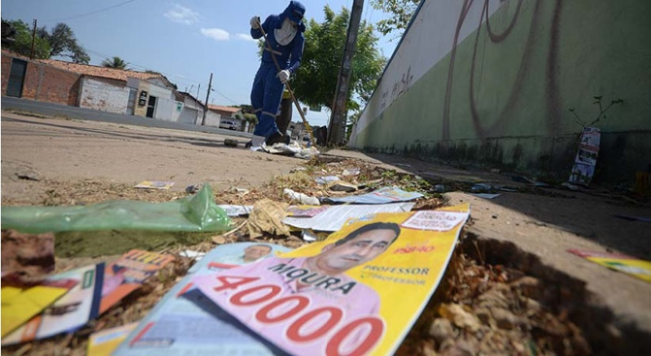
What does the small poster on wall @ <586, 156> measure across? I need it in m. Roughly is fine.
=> My estimate is 0.11 m.
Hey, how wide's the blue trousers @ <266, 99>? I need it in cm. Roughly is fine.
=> Maybe 33 cm.
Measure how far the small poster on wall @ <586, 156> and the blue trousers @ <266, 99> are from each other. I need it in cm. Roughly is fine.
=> They're about 314 cm apart.
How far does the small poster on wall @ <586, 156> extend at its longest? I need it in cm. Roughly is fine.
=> About 32 cm.
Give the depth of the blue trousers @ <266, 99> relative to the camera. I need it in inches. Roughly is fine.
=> Close to 172 in.
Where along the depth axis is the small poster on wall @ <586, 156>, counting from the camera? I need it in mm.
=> The depth is 2162 mm.
